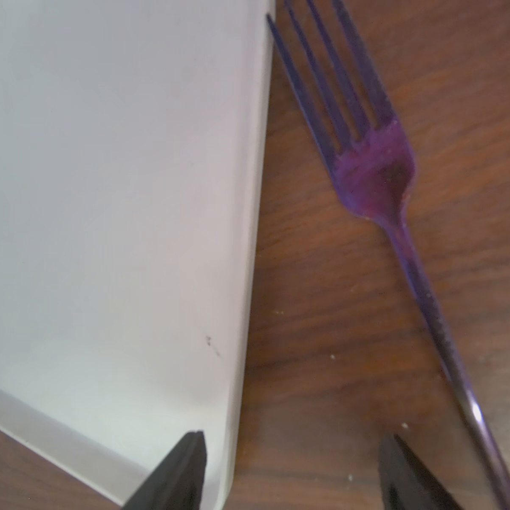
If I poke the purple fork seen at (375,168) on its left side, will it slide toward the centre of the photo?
no
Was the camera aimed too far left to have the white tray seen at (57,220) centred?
no
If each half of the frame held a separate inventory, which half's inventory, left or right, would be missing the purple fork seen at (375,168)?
left
